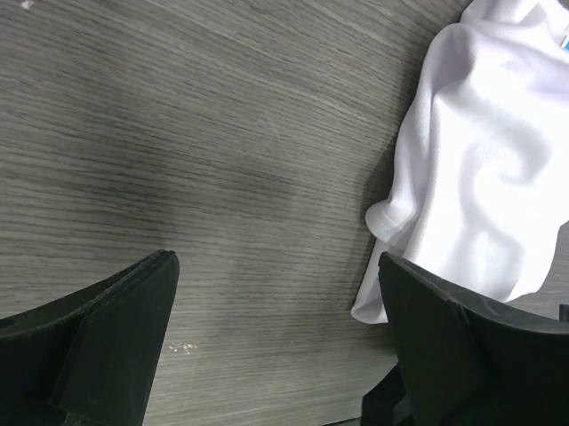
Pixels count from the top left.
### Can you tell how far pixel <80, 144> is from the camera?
Close to 127mm.

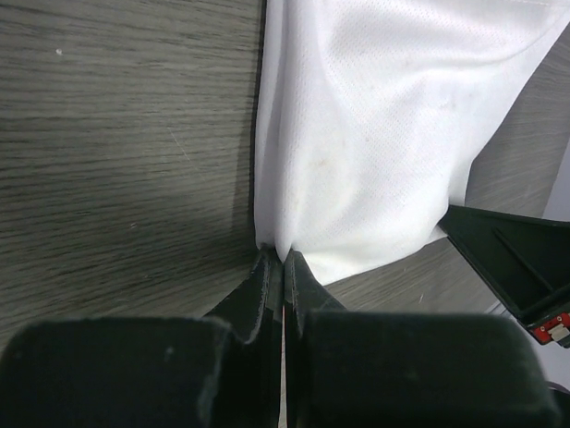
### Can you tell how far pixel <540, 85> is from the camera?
Close to 328mm.

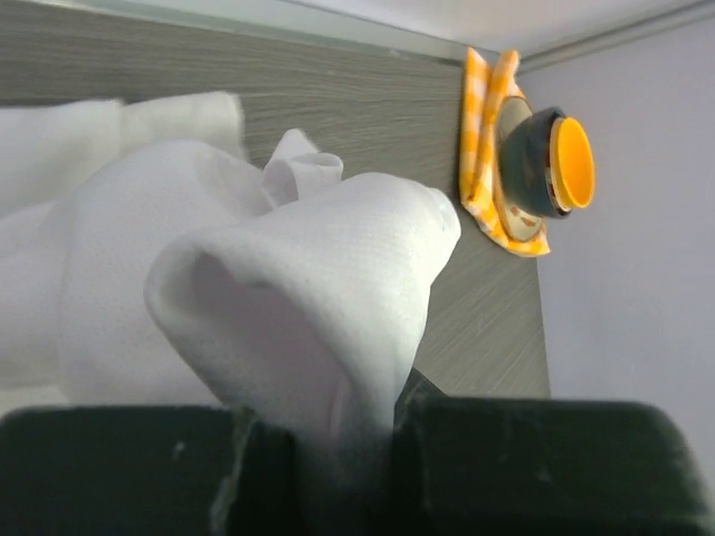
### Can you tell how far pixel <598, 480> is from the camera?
Close to 30mm.

